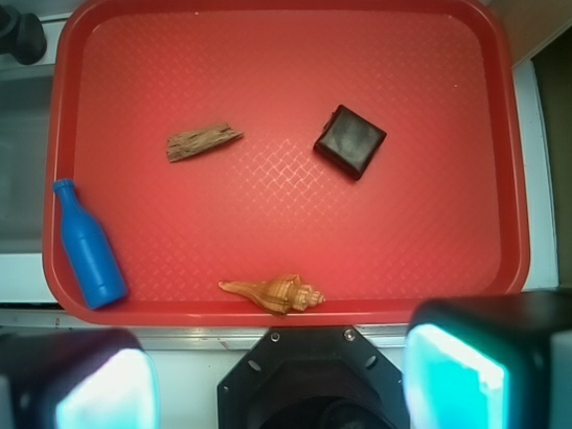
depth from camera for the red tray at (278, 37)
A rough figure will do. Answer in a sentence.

The depth is 34 cm.

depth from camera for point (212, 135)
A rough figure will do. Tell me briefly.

31 cm or so.

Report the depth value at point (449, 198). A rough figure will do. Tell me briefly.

32 cm, roughly.

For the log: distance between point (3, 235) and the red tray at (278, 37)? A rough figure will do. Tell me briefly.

About 33 cm, straight-line.

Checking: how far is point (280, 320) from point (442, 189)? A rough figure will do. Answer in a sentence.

I'd say 19 cm.

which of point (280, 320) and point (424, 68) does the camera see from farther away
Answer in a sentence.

Point (424, 68) is further away.

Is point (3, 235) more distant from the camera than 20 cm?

yep

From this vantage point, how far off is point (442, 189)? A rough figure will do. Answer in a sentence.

It's about 32 cm away.

